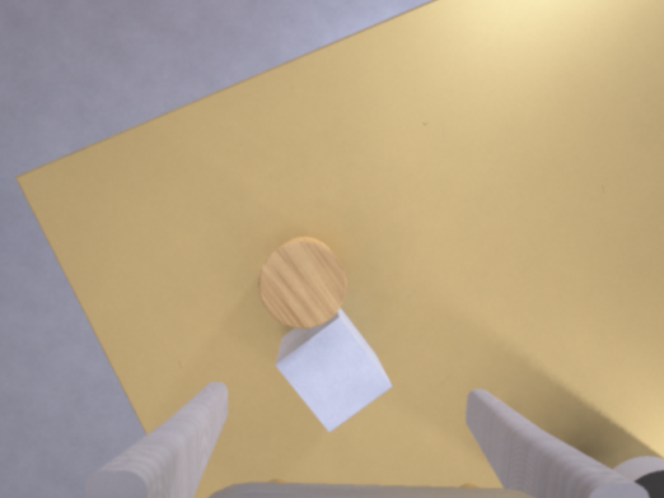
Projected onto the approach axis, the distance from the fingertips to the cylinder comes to 1.4 inches.
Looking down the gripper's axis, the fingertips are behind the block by 2.1 inches.
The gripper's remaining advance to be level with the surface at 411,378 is 4.1 inches.
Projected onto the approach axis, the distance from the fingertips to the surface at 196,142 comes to 4.0 inches.
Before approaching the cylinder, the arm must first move 0.7 inches to the left and 1.5 inches up.
